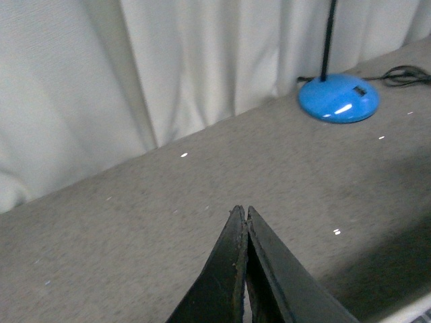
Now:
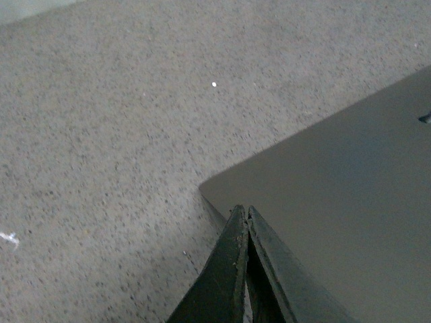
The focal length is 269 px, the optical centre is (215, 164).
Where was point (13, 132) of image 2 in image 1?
[101, 297]
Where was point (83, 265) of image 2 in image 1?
out of view
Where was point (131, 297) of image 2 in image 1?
out of view
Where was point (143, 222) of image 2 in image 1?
out of view
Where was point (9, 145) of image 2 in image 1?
[98, 311]
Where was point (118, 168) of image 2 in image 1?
out of view
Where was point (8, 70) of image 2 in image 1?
[96, 226]
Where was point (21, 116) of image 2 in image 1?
[107, 279]
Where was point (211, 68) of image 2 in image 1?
hidden
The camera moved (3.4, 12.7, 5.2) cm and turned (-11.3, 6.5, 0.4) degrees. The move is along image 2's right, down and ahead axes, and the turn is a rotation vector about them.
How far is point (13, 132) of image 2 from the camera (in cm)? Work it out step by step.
Same point in image 1: (101, 297)
Lens distortion: small
Corrected for the turn = (101, 297) rotated by (11.3, -6.5, -0.4) degrees = (74, 242)
Shift in y = 242 - 132 = 110 px
Pixels from centre = 242 - 164 = 78 px
Depth = (focal length · move down - pixels from centre · move ahead) / shift = (269 · 12.7 - 78 · 5.2) / 110 = (3416.3 - 405.6) / 110 = 3010.7 / 110 = 27.4 cm
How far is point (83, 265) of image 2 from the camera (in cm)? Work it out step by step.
Same point in image 1: out of view, so can't triangulate
Depth ≈ 19.9 cm
